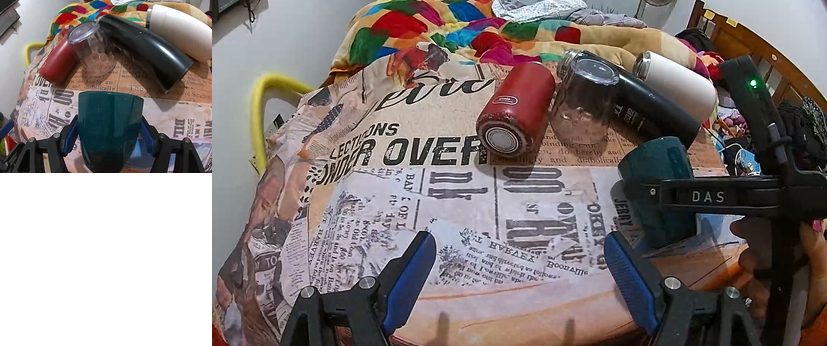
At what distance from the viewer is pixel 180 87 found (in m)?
0.118

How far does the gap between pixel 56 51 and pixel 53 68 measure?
0.039m

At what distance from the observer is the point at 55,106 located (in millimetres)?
178

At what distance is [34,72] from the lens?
0.416 meters

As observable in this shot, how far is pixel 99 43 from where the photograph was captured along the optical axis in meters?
0.129

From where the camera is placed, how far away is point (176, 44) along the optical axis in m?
0.120

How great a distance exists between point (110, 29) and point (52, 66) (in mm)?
125

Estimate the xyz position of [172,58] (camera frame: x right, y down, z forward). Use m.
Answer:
(0.073, -0.033, 0.082)

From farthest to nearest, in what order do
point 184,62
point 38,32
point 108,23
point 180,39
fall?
1. point 38,32
2. point 108,23
3. point 180,39
4. point 184,62

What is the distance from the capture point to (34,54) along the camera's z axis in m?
1.006

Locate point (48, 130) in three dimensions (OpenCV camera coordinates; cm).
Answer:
(-12.5, 9.3, 16.0)

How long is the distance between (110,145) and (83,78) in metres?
0.140

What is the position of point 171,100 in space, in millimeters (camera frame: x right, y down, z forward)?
(100, 20, 116)

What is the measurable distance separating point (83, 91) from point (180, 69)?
156 millimetres

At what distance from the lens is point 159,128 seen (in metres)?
0.107

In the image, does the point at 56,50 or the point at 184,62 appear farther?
the point at 56,50

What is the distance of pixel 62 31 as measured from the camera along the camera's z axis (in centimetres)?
42.6

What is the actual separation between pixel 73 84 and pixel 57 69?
46 millimetres

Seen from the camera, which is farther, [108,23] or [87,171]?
[108,23]

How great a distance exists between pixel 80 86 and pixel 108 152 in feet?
0.437

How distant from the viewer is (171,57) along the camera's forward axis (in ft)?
0.272

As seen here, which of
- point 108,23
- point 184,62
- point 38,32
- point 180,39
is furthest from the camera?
point 38,32
